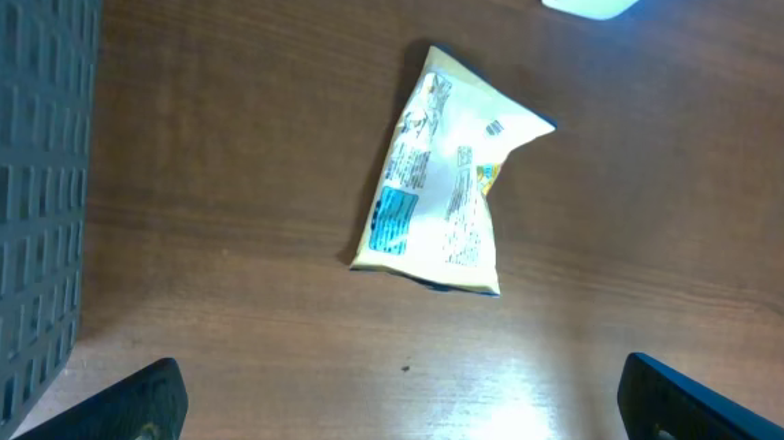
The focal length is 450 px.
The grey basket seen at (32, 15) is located 26.7 centimetres from the end effector's fingertips.
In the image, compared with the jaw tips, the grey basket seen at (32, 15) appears higher.
